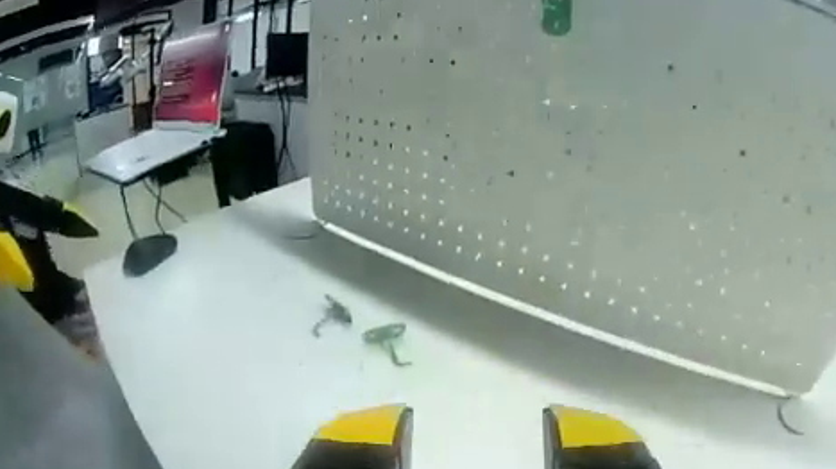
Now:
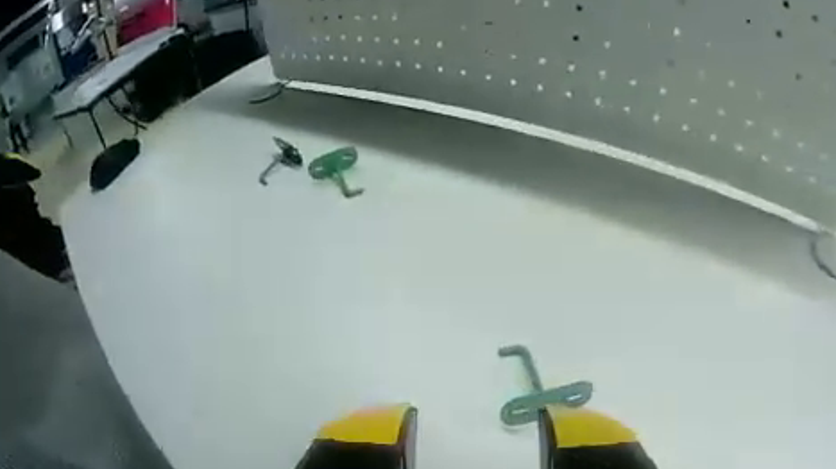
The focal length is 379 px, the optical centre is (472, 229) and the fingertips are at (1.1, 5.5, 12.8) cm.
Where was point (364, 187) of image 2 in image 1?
[405, 357]
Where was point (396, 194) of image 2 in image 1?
[426, 362]
